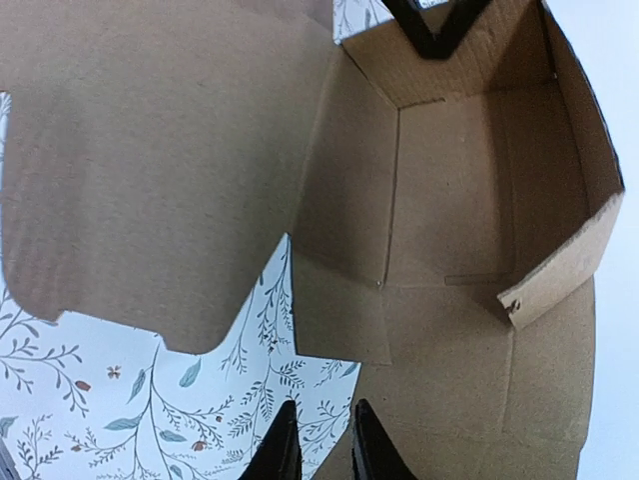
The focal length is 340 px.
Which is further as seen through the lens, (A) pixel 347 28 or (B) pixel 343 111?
(A) pixel 347 28

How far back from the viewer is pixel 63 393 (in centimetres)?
16.4

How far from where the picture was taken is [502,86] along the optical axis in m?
0.146

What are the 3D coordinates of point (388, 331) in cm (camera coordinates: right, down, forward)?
(3.0, 4.1, 14.5)

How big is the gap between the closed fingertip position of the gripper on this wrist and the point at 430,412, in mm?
52

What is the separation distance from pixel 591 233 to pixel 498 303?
0.058 meters

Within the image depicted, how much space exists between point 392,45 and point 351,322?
0.128 metres

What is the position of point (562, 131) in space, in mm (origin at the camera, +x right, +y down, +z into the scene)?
(107, -47, 120)

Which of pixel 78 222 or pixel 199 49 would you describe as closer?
pixel 78 222

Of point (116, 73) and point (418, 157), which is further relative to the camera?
point (418, 157)

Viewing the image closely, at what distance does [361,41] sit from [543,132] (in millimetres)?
96

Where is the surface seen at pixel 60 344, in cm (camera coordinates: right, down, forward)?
(-16.2, 6.6, 16.1)

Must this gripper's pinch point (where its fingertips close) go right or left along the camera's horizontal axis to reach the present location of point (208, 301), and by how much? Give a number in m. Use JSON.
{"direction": "left", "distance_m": 0.033}

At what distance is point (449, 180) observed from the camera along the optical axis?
154 mm

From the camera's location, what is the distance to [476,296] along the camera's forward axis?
0.126 meters

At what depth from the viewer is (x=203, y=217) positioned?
9.6 centimetres

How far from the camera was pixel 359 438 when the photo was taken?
2.76 inches

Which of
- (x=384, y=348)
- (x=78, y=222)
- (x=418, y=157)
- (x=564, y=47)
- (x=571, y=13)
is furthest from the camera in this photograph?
(x=571, y=13)

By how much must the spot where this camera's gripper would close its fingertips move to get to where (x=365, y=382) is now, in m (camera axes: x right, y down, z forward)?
(0.019, 0.012, 0.050)

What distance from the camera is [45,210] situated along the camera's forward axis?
0.061m

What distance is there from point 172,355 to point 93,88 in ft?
0.611

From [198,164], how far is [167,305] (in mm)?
42

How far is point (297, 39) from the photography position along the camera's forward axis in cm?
13.0

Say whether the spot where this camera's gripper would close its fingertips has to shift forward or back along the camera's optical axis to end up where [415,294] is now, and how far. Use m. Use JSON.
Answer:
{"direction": "forward", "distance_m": 0.051}

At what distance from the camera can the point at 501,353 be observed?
0.111 meters

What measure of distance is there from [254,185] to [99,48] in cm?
6.7

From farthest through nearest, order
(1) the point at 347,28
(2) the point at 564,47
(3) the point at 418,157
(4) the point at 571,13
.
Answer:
(4) the point at 571,13 > (1) the point at 347,28 > (3) the point at 418,157 > (2) the point at 564,47
